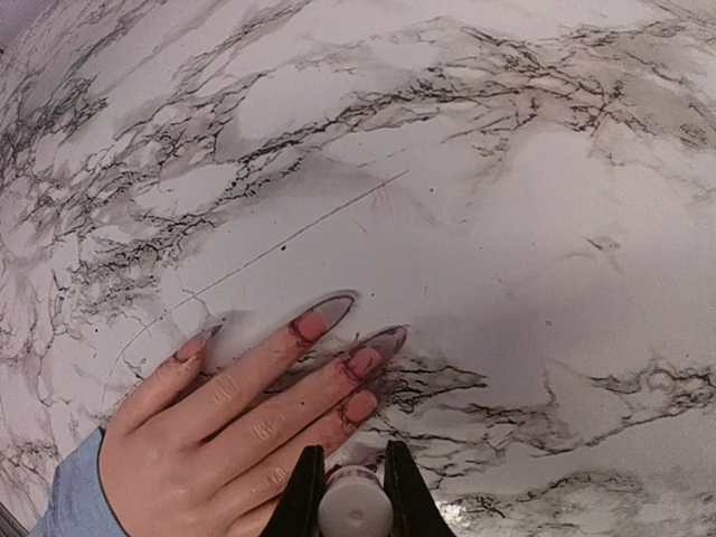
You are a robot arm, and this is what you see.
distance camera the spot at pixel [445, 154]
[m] 0.147 m.
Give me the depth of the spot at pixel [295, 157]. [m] 0.170 m.
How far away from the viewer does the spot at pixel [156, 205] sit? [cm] 19.7 cm.
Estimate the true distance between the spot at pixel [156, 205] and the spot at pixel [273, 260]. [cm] 8.8 cm.
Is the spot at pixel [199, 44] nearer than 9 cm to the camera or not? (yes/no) No.
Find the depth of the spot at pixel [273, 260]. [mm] 165 mm.
